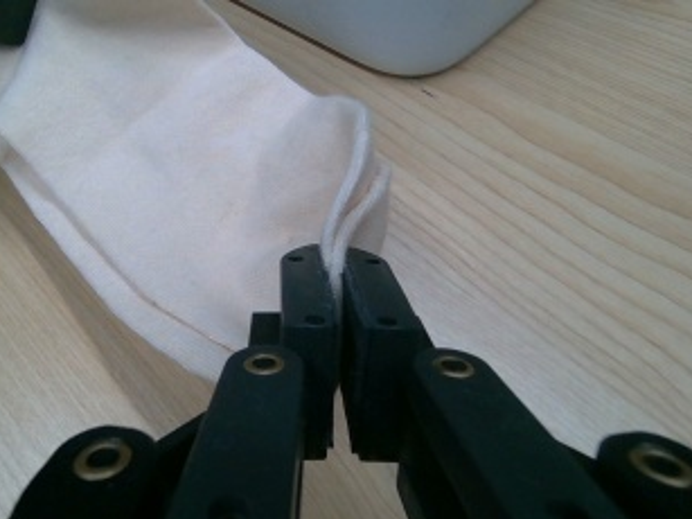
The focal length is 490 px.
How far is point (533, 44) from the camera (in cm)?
20.2
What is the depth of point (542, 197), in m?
0.161
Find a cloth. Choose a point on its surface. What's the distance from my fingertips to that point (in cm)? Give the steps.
Where the fingertips would meet: pixel (328, 299), depth ≈ 11.2 cm
Cloth: pixel (185, 168), depth ≈ 14.5 cm
Forward = object depth - fingertip depth = 14.5 - 11.2 = 3.3 cm
Right of the fingertips ≈ -4.0 cm
Down from the fingertips ≈ -3.7 cm
Total distance = sqrt(forward^2 + right^2 + down^2) = sqrt(3.3^2 + (-4.0)^2 + (-3.7)^2) = 6.4 cm
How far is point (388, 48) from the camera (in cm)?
18.4
